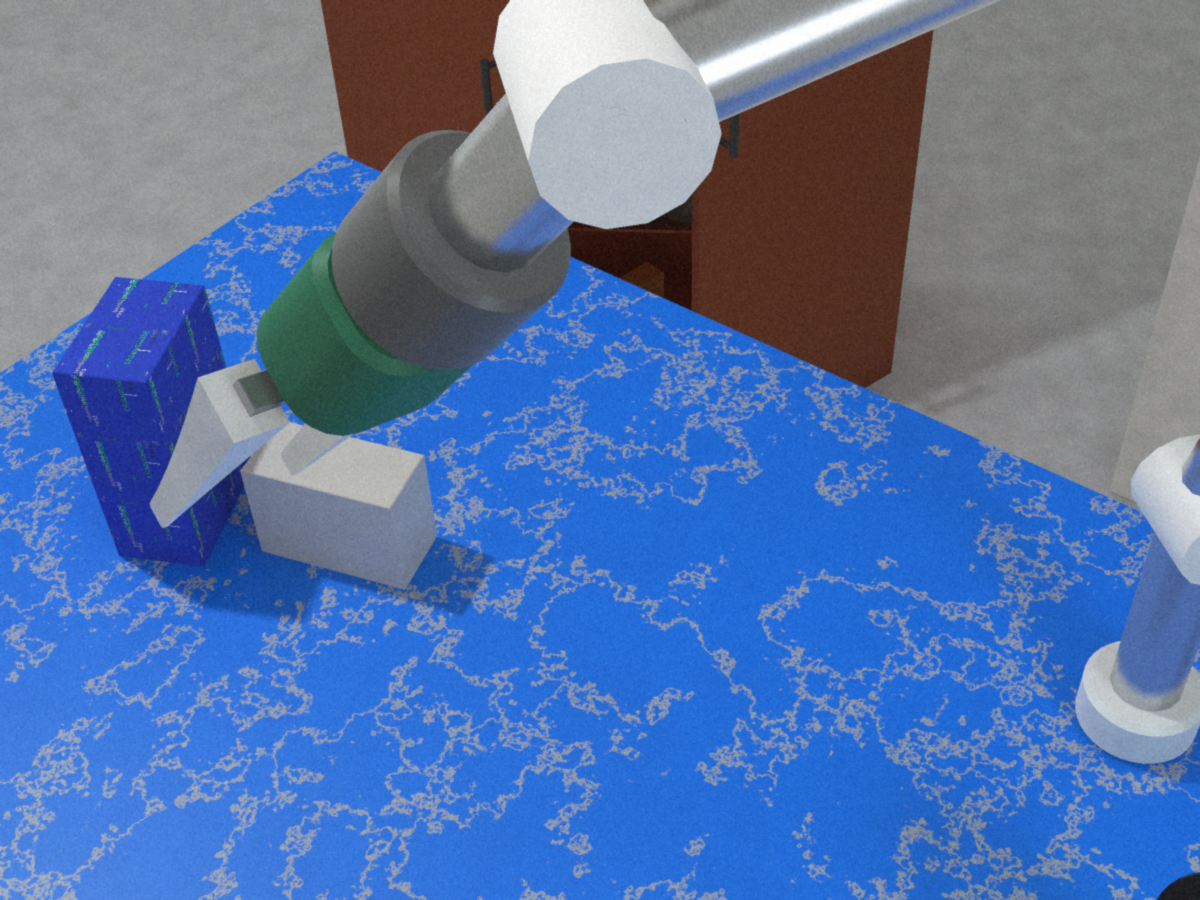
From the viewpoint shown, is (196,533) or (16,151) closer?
(196,533)

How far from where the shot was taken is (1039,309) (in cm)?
265.0

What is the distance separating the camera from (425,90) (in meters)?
2.097

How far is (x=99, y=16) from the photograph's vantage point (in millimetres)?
3473

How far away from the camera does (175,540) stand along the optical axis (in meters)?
1.070

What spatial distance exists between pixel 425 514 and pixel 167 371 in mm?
194

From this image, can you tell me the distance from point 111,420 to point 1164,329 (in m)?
1.545

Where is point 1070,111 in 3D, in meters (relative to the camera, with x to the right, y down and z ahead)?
(0.908, -0.653, 3.071)

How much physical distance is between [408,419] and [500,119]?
2.399 feet

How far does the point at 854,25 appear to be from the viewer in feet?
1.505

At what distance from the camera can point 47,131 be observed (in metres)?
3.149

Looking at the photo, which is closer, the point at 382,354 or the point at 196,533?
the point at 382,354

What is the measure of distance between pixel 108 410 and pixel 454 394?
289 mm

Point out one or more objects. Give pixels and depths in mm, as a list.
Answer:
- box [344, 508]: 1026 mm

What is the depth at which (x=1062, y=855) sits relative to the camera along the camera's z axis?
904 mm

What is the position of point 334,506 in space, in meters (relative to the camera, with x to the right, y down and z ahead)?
(-0.172, 0.037, 1.028)

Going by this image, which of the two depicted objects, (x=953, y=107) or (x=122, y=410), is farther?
(x=953, y=107)

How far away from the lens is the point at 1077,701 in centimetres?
96.6
